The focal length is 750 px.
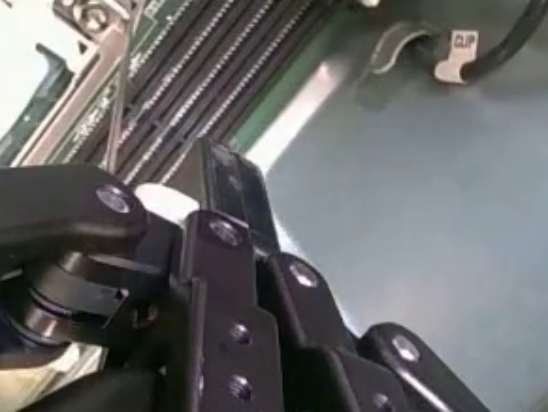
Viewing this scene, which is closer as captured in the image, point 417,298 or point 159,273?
point 159,273

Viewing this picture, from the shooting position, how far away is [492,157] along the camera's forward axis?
0.179 metres

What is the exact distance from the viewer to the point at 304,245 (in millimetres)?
208

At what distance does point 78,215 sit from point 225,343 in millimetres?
28

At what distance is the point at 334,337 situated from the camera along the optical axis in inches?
4.32

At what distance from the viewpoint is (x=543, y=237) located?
0.161m

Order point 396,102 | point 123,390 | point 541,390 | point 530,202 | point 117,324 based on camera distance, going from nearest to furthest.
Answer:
point 123,390 → point 117,324 → point 541,390 → point 530,202 → point 396,102

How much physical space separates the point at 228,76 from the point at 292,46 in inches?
0.84

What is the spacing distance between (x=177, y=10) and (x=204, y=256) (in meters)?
0.117

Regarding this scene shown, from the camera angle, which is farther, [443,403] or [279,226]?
[279,226]

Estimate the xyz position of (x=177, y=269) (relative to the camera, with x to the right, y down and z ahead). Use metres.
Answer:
(-0.014, 0.009, 0.107)

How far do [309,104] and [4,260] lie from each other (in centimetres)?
15.6

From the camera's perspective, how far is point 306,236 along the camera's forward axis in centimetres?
21.0

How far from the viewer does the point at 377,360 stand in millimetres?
114

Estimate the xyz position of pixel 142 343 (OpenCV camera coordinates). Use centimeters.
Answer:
(-1.9, 2.0, 10.6)

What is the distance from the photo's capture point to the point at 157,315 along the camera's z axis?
0.105 meters

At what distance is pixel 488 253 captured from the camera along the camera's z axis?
0.551 feet

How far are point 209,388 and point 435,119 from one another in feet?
0.438

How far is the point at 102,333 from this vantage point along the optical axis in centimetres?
10.6

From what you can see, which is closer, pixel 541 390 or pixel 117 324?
pixel 117 324

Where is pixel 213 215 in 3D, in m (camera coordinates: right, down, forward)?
(-0.010, 0.002, 0.123)

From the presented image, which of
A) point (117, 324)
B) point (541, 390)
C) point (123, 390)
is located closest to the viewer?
point (123, 390)

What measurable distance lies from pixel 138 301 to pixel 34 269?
1.8 centimetres
